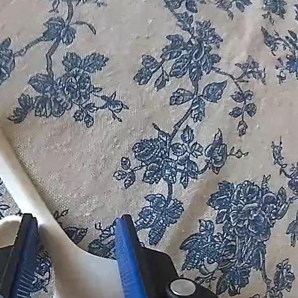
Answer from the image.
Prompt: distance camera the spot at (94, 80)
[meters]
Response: About 0.156 m

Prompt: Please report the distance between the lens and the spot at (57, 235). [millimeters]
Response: About 128 mm

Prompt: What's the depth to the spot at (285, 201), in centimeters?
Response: About 17.7 cm

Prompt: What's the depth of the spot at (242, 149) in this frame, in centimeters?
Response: About 17.5 cm

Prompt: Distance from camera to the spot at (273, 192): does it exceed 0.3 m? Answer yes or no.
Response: No

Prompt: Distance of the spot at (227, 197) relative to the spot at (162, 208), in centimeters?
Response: About 3.7 cm

